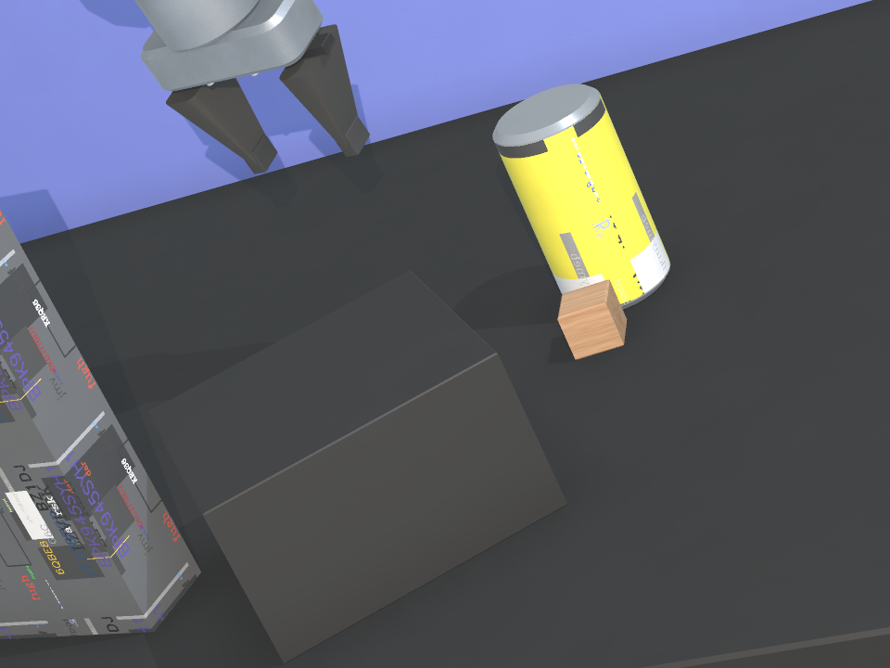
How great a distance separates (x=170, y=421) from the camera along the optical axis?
3.929 feet

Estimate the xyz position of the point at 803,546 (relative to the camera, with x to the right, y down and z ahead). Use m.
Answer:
(0.163, 0.097, 1.027)

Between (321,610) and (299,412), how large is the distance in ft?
0.328

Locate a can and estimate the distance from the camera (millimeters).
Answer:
(581,193), 1277 millimeters

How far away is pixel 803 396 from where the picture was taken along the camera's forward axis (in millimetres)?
1143

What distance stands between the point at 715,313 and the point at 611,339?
0.060 meters

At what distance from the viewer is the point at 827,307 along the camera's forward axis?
1214 mm

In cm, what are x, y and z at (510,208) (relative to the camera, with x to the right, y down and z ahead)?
(4.4, -8.4, 151.5)

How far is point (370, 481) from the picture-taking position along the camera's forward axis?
1.108 m

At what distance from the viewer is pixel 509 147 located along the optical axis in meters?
1.276

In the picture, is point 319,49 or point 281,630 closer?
point 281,630

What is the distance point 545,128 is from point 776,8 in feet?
1.291

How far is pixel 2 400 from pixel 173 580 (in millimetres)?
146

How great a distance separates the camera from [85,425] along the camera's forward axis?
1182 mm

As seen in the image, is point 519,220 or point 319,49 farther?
point 519,220

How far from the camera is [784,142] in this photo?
142.4cm

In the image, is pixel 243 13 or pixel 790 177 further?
pixel 790 177

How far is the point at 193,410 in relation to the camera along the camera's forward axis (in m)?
1.198
